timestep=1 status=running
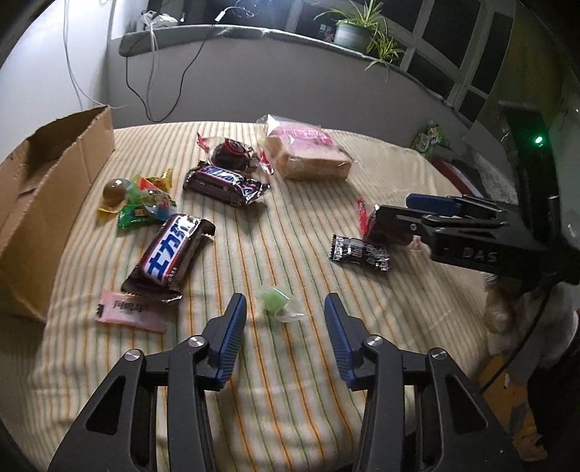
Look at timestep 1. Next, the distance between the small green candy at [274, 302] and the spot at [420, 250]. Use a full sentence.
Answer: Going straight from the small green candy at [274, 302] to the spot at [420, 250] covers 17.1 cm.
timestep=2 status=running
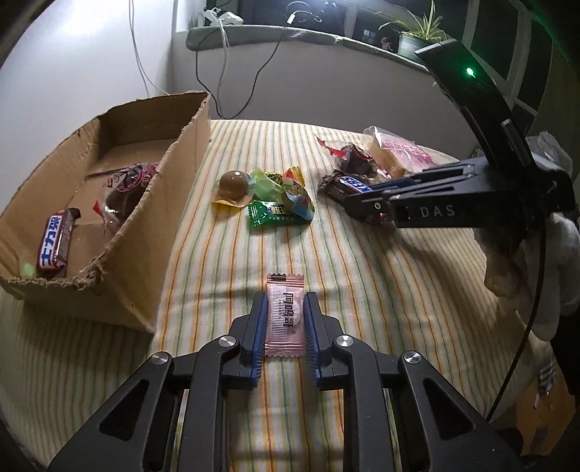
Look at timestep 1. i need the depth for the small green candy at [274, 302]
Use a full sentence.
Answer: The z-distance from the camera to the small green candy at [274, 302] is 12.7 cm.
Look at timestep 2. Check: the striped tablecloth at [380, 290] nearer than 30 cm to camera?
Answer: yes
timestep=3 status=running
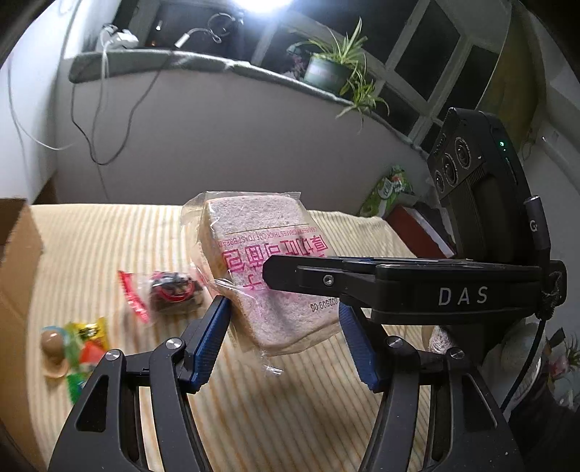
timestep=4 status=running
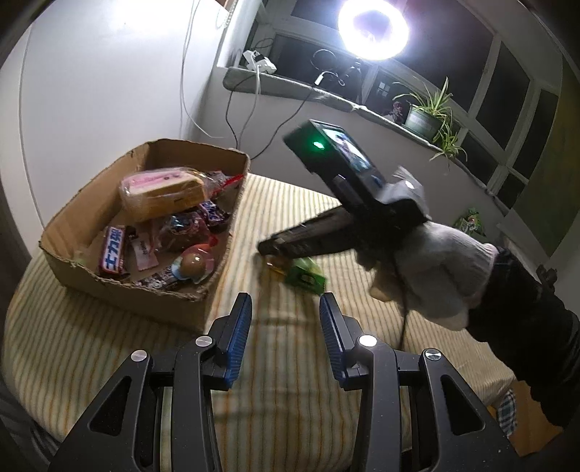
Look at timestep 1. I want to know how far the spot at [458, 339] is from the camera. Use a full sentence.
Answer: The depth at the spot at [458, 339] is 14.2 cm.
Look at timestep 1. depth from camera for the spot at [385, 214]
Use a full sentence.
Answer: Judging by eye, the spot at [385, 214] is 16.4 cm from the camera.
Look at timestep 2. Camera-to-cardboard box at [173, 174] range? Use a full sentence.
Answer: The distance between the lens and the cardboard box at [173, 174] is 12.3 cm.
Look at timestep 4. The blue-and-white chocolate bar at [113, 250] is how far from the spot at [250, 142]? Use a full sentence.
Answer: The spot at [250, 142] and the blue-and-white chocolate bar at [113, 250] are 61.4 cm apart.
